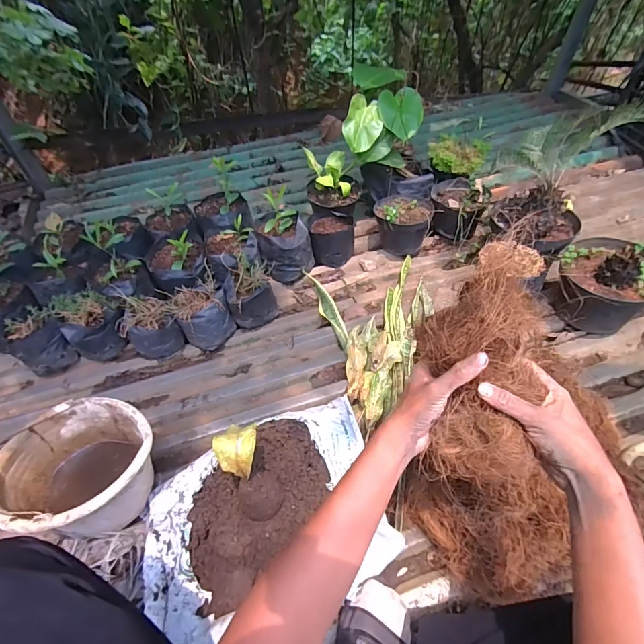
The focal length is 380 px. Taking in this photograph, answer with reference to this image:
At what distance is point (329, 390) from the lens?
2.851 feet

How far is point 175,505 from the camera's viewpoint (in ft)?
2.194

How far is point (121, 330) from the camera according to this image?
90.0cm

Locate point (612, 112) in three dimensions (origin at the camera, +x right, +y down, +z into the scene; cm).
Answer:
(61.9, -44.7, 81.9)

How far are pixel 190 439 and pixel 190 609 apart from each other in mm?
315

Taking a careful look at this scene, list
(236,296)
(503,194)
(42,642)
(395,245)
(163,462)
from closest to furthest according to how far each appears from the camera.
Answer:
(42,642)
(163,462)
(236,296)
(395,245)
(503,194)

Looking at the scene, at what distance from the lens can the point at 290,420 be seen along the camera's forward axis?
73.6 centimetres

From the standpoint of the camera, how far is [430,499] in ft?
2.105

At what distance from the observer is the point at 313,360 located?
3.110 feet

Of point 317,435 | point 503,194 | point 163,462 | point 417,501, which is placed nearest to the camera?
point 417,501

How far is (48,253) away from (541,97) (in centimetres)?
213.5

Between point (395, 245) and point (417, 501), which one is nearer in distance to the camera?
point (417, 501)

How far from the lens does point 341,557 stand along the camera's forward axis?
0.350 metres

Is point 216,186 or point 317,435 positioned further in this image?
point 216,186

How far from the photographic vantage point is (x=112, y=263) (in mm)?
955

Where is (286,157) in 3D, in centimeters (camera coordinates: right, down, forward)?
(-14.4, -67.3, 157.1)

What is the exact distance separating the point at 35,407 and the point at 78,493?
30.8 cm

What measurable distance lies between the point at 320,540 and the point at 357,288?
806mm

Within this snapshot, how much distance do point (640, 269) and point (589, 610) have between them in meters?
0.811

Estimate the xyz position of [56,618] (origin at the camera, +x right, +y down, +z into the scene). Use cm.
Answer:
(-21.6, 24.1, 31.3)

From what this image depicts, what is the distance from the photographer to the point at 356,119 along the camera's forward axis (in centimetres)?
104.9

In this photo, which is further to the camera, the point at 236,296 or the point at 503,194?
the point at 503,194

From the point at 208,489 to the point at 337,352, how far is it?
42.4cm
